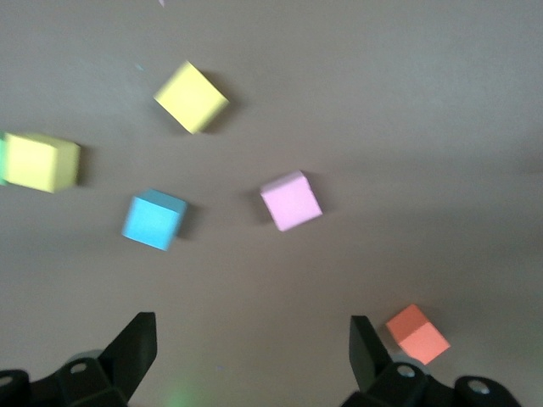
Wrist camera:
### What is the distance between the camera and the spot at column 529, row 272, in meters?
About 0.564 meters from the camera.

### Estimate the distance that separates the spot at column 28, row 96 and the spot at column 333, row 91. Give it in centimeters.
Roughly 43.8 centimeters.

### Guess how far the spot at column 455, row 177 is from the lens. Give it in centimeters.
Somewhere near 51.7 centimeters.

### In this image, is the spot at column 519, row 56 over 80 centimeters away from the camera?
No

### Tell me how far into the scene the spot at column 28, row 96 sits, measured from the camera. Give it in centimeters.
Its depth is about 46.6 centimeters.

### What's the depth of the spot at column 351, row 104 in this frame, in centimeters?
48.3 centimeters.

